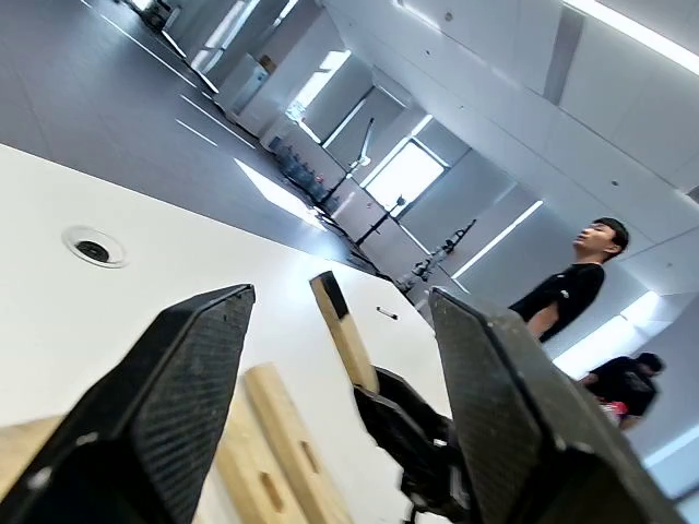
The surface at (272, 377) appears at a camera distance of 0.34 metres.
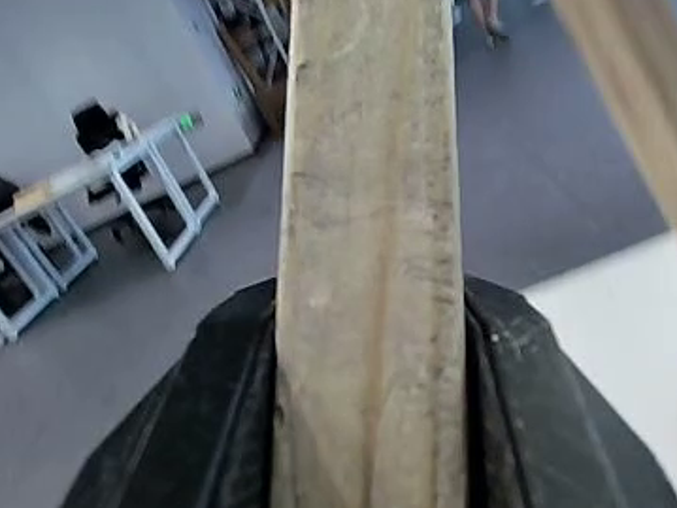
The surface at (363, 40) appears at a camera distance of 0.09 metres.
